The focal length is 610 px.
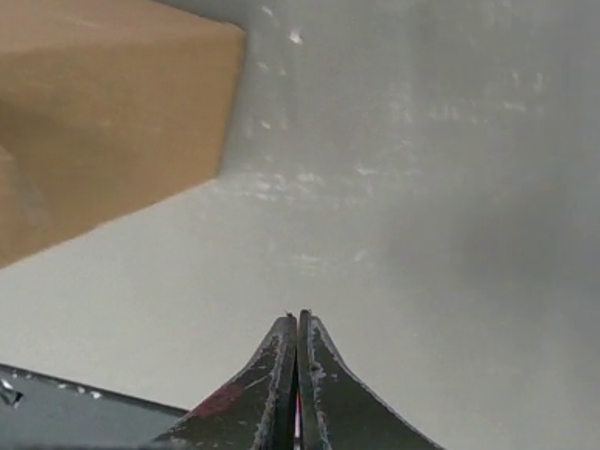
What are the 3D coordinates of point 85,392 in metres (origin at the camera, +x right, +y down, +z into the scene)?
(-0.098, 0.077, 0.278)

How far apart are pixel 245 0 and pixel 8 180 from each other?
0.092m

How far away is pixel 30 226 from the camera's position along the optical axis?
134 millimetres

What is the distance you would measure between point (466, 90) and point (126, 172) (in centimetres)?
9.2

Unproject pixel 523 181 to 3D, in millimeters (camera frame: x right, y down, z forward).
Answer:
(59, -11, 158)

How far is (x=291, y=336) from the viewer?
12.7 centimetres

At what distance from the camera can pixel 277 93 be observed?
185mm

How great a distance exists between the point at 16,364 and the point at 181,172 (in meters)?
0.176

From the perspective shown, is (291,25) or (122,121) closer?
(122,121)

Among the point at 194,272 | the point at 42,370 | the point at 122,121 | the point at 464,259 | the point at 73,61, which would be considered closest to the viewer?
the point at 73,61

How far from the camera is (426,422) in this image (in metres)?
0.195

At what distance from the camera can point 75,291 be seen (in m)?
0.260

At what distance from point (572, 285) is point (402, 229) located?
49 mm

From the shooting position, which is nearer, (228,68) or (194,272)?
(228,68)

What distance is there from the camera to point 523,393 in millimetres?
176

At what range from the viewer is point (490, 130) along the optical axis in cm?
15.8

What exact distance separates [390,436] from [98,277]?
197 mm

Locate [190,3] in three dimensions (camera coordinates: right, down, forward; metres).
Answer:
(-0.034, -0.068, 0.190)

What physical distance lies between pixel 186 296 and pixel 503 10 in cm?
14.6

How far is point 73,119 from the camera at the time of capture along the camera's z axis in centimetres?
13.7

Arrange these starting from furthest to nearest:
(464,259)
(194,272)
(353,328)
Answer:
(194,272) > (353,328) > (464,259)

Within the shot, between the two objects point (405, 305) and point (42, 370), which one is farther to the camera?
point (42, 370)

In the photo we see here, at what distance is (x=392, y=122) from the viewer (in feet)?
0.561
